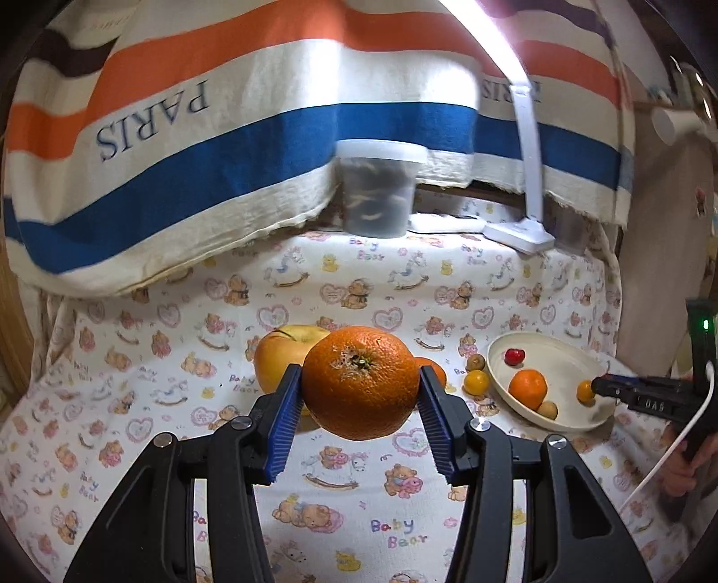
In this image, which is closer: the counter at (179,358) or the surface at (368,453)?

The surface at (368,453)

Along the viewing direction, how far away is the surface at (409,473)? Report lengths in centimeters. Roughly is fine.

19 cm

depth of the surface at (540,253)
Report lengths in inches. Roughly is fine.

13 in

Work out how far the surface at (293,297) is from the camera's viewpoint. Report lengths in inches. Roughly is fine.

12 in

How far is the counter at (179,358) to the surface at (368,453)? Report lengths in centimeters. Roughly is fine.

25 cm

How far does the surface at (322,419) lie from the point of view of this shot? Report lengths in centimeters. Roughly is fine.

10 cm

